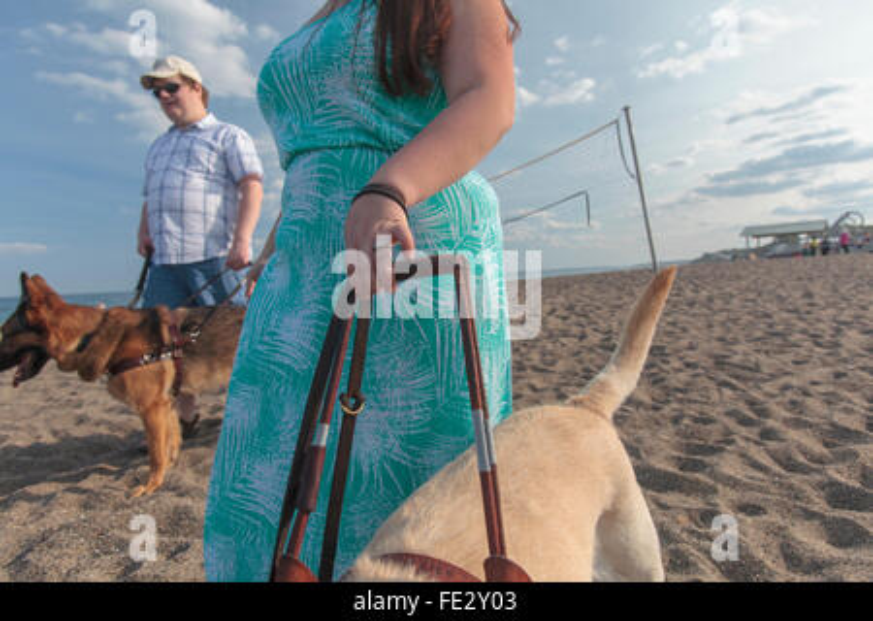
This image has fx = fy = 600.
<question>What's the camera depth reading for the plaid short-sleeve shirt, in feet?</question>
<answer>Around 8 feet</answer>
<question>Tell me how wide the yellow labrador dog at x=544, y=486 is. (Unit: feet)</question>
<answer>Around 1 foot</answer>
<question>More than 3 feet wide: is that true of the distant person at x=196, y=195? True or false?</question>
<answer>False</answer>
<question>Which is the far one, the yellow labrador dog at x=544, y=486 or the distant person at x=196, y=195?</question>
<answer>The distant person</answer>
